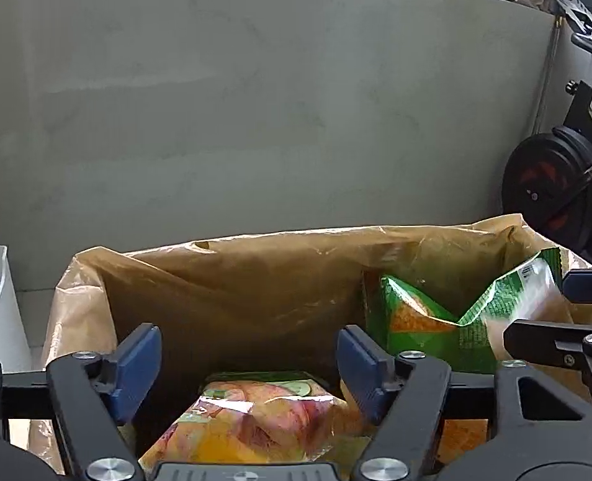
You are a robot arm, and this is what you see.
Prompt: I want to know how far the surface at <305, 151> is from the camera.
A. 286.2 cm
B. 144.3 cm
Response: B.

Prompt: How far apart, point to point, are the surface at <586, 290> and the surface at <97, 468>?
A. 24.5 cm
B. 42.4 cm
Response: A.

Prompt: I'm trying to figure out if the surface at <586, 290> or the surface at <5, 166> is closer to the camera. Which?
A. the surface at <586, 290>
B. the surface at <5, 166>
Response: A.

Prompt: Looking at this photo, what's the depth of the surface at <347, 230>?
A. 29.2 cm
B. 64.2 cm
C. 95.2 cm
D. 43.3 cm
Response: A.

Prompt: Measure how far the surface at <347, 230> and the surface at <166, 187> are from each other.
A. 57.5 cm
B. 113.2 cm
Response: B.

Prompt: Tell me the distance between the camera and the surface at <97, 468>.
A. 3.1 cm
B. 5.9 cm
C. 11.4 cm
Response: B.

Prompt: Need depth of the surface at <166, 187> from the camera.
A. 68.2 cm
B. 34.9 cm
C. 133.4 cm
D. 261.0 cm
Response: C.

